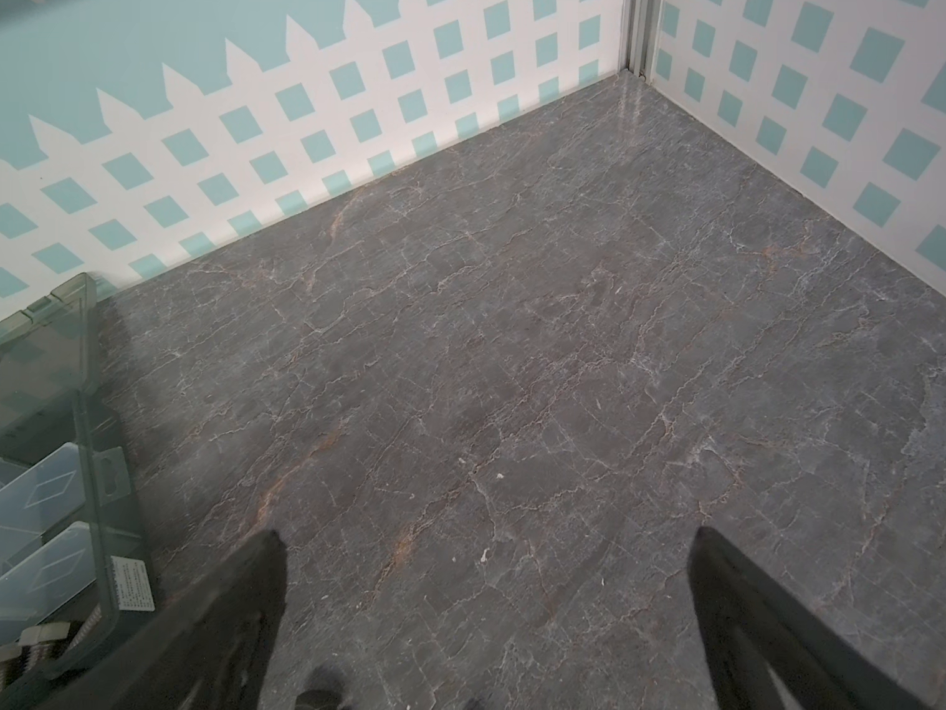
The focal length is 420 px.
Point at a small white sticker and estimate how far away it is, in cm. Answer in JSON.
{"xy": [134, 596], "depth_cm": 26.0}
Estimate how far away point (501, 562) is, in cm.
26.3
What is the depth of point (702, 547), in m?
0.090
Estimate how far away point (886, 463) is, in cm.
25.8
